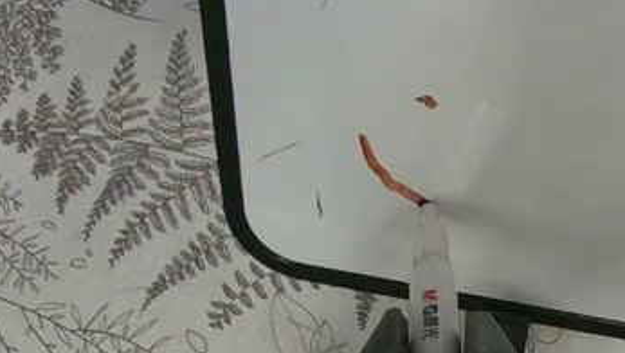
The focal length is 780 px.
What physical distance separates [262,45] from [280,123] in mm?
21

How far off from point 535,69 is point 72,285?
16.0 centimetres

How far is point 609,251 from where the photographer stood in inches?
7.37

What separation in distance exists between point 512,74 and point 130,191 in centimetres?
14.0

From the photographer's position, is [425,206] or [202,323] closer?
[425,206]

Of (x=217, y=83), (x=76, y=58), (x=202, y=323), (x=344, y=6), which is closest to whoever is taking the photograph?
(x=344, y=6)

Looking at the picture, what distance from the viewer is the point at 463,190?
0.191 metres

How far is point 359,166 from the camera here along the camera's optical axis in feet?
0.645

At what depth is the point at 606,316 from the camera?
0.203 meters

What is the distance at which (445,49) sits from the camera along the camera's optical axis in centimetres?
16.9

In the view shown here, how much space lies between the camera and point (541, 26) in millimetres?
159

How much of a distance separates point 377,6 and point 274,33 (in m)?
0.025

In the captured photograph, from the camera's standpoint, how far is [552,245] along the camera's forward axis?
0.192 meters

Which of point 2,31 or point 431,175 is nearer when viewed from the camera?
point 431,175

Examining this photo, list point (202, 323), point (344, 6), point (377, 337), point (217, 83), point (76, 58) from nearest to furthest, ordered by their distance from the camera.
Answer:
point (377, 337)
point (344, 6)
point (217, 83)
point (202, 323)
point (76, 58)

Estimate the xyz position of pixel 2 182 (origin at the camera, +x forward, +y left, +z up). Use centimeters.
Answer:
(27.0, 9.7, -0.3)

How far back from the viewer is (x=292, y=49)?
0.182 meters

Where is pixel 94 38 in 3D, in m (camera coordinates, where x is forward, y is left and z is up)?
(0.284, 0.072, 0.046)

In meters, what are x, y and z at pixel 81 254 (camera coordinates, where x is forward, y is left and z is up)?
(0.256, 0.070, -0.025)

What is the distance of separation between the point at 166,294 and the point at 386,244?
0.076m

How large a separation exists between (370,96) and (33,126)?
0.139 metres

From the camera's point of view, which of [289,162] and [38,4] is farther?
[38,4]

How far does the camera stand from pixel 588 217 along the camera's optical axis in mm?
183
